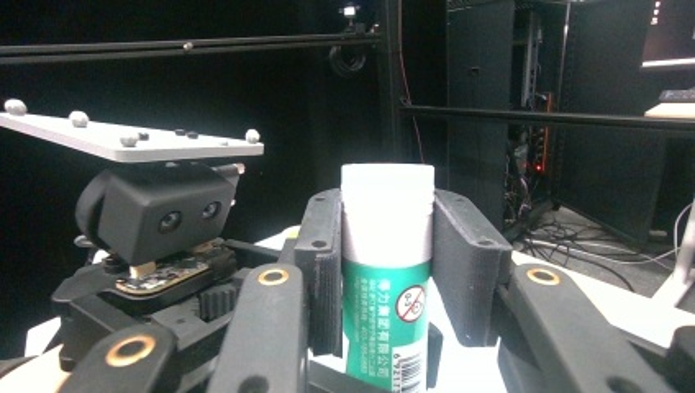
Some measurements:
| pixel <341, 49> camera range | 1.33 metres. |
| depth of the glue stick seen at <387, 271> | 0.09 metres. |
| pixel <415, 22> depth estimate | 1.33 metres. |
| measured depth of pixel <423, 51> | 1.34 metres. |
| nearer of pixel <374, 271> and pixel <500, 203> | Pixel <374, 271>. |
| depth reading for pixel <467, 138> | 1.49 metres. |
